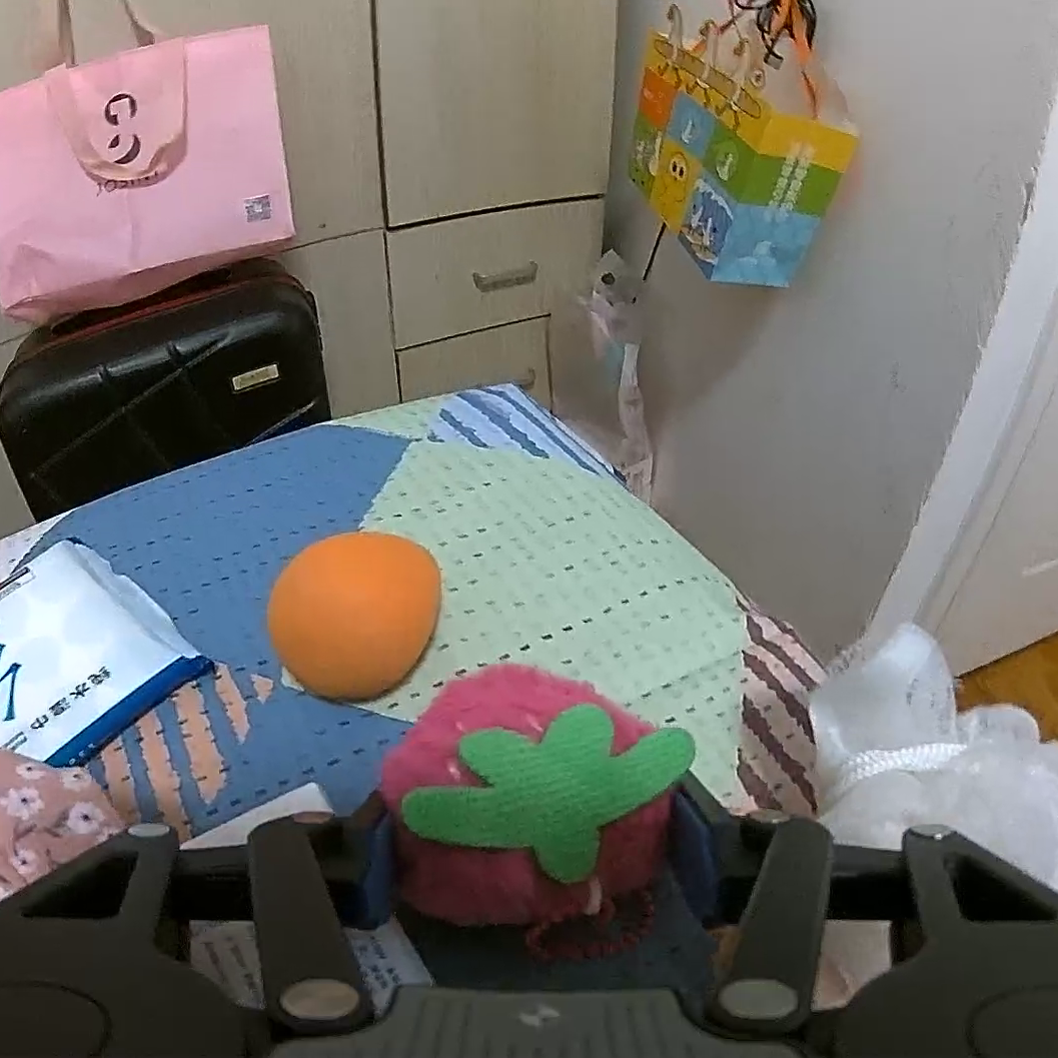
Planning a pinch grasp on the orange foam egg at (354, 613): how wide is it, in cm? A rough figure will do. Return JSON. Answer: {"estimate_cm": 4}
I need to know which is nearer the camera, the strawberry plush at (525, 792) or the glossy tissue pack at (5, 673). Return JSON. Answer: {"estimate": "strawberry plush"}
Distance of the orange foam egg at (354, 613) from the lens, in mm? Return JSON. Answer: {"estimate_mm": 174}
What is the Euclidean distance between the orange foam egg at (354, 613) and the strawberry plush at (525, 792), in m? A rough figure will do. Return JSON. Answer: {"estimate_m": 0.07}
